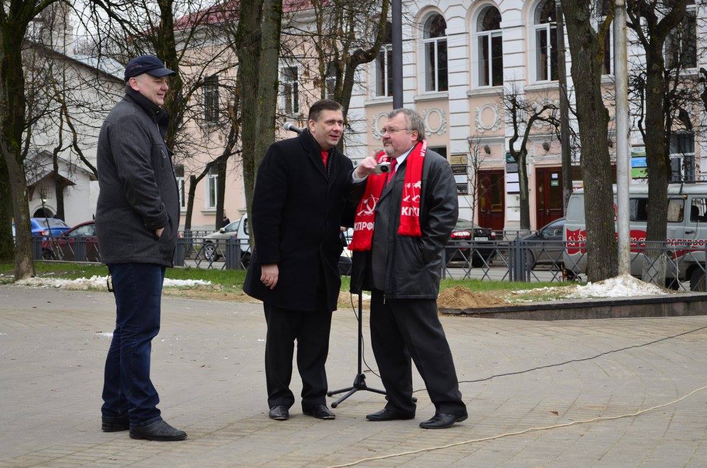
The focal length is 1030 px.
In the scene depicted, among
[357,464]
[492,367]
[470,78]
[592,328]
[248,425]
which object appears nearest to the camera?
[357,464]

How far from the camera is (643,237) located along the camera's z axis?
70.4ft

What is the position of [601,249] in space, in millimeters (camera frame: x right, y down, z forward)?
(3830, 236, 15960)

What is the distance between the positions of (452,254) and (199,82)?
720cm

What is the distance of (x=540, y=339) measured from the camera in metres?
10.8

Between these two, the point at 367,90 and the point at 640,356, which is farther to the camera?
the point at 367,90

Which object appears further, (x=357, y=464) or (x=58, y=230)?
(x=58, y=230)

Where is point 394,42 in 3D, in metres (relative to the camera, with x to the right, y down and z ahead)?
(0.56, -2.62, 14.14)

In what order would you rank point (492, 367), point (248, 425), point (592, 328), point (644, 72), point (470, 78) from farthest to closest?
point (470, 78)
point (644, 72)
point (592, 328)
point (492, 367)
point (248, 425)

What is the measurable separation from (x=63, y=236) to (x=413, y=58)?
1493 centimetres

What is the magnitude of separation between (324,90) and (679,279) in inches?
404

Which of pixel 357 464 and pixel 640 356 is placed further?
pixel 640 356

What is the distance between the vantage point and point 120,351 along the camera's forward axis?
5853 mm

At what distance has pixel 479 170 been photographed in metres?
37.3

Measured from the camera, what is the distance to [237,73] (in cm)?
2220

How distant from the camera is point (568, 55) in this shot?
122 ft

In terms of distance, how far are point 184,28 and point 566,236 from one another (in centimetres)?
1088

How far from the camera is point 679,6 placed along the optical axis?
18.8m

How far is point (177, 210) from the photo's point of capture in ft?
19.4

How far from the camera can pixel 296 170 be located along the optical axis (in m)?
6.33

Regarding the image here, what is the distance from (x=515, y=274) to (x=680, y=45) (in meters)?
11.2

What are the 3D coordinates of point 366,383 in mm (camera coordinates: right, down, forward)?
(99, 1124, 7746)

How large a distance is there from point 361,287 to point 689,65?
24466mm
